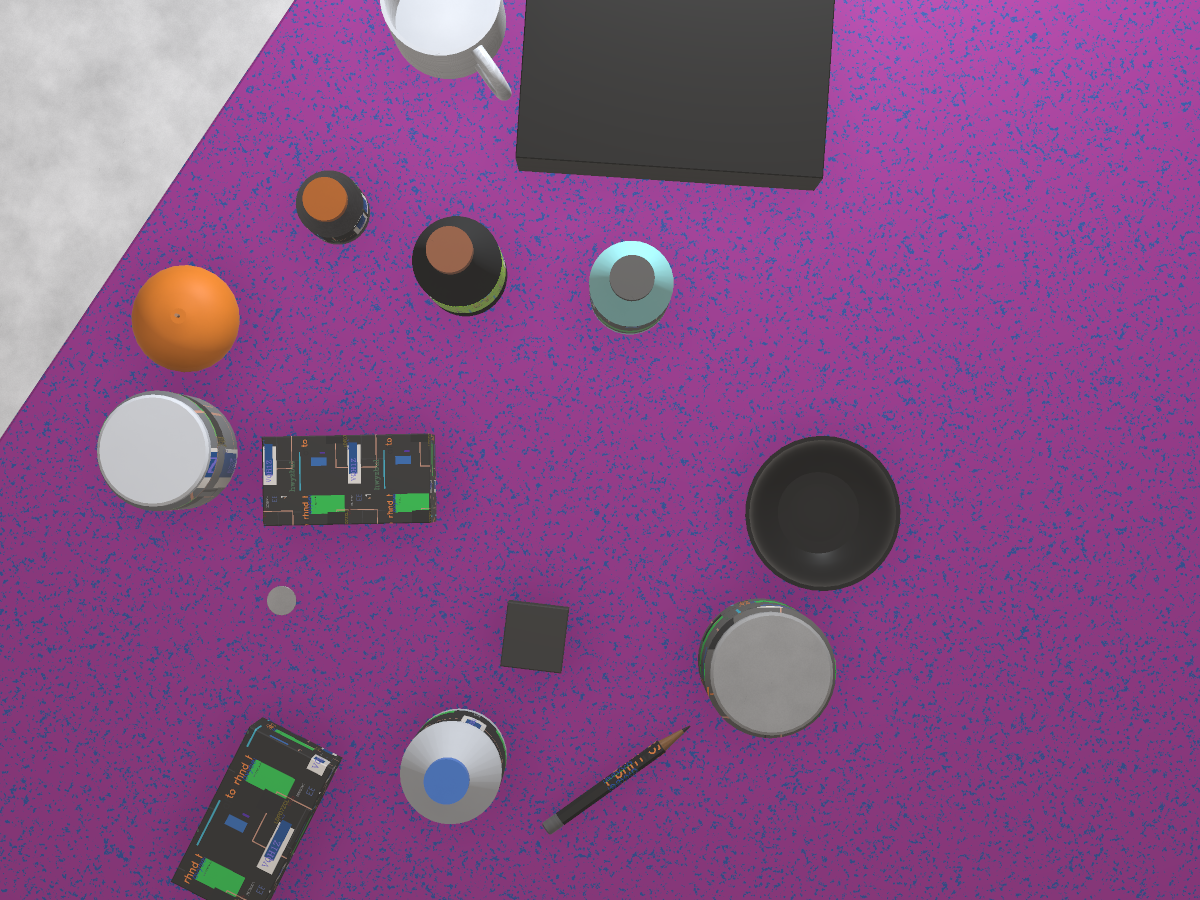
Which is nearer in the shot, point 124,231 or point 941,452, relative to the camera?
point 941,452

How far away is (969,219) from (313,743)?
1.990ft

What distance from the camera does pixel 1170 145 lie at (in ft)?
6.83

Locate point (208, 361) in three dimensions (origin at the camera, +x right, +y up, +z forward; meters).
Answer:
(-0.277, 0.063, 2.033)

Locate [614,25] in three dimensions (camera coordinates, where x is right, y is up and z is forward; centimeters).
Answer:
(1.0, 29.5, 199.7)

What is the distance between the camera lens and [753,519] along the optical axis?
80.69 inches

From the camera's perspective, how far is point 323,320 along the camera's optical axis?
2081 millimetres

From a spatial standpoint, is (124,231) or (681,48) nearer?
(681,48)

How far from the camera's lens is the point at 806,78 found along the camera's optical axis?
6.551 ft

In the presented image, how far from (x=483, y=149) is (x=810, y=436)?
315mm

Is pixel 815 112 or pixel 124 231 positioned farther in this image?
pixel 124 231

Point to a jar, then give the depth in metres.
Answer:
(766, 668), 1.926 metres

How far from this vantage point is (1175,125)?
6.832 feet

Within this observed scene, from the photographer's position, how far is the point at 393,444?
2010mm

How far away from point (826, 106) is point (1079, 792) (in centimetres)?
52.7

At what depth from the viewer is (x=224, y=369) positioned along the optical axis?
208.1cm

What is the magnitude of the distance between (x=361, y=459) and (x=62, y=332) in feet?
2.81

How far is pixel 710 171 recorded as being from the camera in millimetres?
2000
